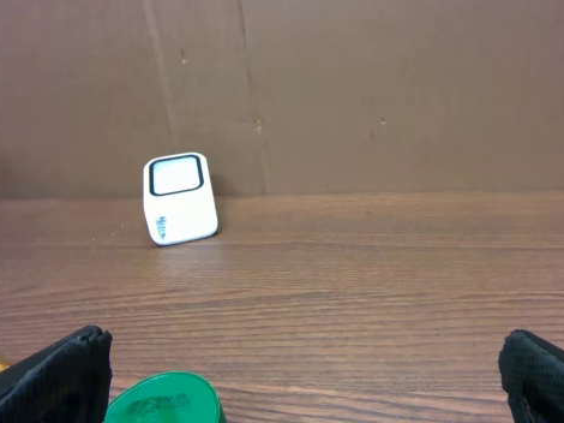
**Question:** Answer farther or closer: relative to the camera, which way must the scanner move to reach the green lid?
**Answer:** Closer.

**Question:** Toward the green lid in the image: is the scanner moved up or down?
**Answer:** Down.

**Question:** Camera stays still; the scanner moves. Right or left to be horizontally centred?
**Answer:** Right.

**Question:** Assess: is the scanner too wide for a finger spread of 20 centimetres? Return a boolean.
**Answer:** False

